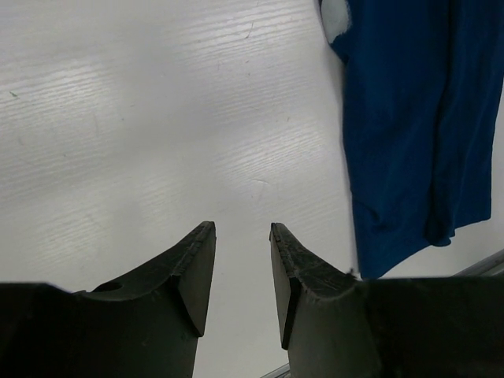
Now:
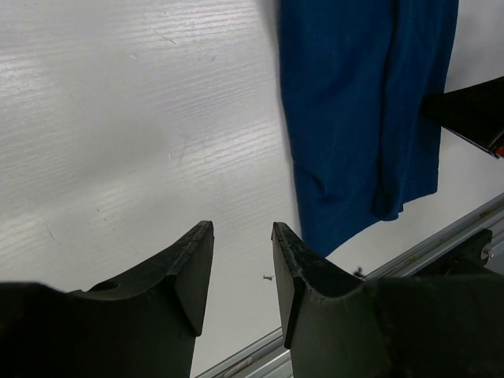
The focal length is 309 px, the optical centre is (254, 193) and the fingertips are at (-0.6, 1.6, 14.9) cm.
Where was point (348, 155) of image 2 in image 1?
[402, 189]
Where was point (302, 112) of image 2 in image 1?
[361, 155]
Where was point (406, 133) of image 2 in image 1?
[459, 167]
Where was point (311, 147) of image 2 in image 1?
[368, 184]
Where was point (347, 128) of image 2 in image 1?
[401, 166]
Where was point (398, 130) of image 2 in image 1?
[450, 165]
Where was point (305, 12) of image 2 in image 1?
[366, 75]
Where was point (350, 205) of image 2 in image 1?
[403, 232]
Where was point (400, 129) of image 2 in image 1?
[452, 164]
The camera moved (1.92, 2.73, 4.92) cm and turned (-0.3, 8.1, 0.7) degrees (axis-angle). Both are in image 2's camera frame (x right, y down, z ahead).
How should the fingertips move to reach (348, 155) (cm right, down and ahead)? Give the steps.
Same point in image 1: (402, 189)
Lens distortion: small
With the camera's turn undone = (402, 189) rotated by (0.3, -8.1, -0.7) degrees = (351, 186)
Disparity in y = 186 - 155 = 31 px
Pixels from centre = 186 - 193 = -7 px
Depth = (focal length * move down - pixels from centre * move ahead) / disparity = (309 * 2.73 - (-7) * 4.92) / 31 = (843.57 - (-34.44)) / 31 = 878.01 / 31 = 28.3 cm
Right of the camera = (x - centre x) * depth / focal length = (348 - 254) * 28.3 / 309 = 8.6 cm
Down from the camera = (y - centre y) * depth / focal length = (155 - 193) * 28.3 / 309 = -3.5 cm
From the fingertips = (right, down, depth) - fingertips = (8.6, -3.5, 28.3) - (-0.6, 1.6, 14.9) = (9.2, -5.1, 13.4) cm
Is that point where the fingertips would close? no
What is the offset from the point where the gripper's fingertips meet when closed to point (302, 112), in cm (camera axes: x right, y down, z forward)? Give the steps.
Same point in image 1: (361, 155)
Lens distortion: small
With the camera's turn undone = (361, 155) rotated by (0.3, -8.1, -0.7) degrees = (314, 154)
Disparity in y = 154 - 112 = 42 px
Pixels from centre = 154 - 193 = -39 px
Depth = (focal length * move down - pixels from centre * move ahead) / disparity = (309 * 2.73 - (-39) * 4.92) / 42 = (843.57 - (-191.88)) / 42 = 1035.45 / 42 = 24.7 cm
Right of the camera = (x - centre x) * depth / focal length = (302 - 254) * 24.7 / 309 = 3.8 cm
Down from the camera = (y - centre y) * depth / focal length = (112 - 193) * 24.7 / 309 = -6.5 cm
From the fingertips = (right, down, depth) - fingertips = (3.8, -6.5, 24.7) - (-0.6, 1.6, 14.9) = (4.4, -8.1, 9.8) cm
Is that point where the fingertips would close? no
